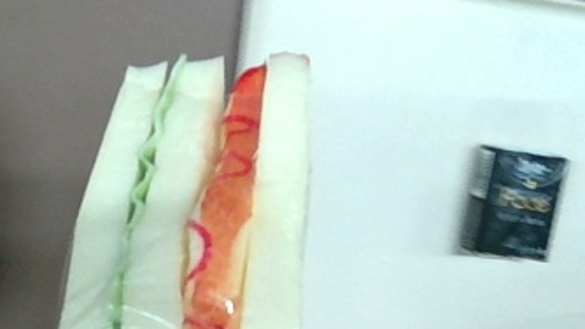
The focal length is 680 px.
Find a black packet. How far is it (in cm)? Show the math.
Location: (517, 184)
Edge pixels: (505, 256), (523, 153)
Size in pixels = sqrt((523 - 505)**2 + (256 - 153)**2) = 105 px
Actual size ~ 6.9 cm
Distance from the camera = focal length * actual size / size in pixels = 680 * 6.9 / 105 = 44.7 cm
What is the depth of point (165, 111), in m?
0.175
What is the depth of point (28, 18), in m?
0.423
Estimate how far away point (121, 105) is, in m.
0.181
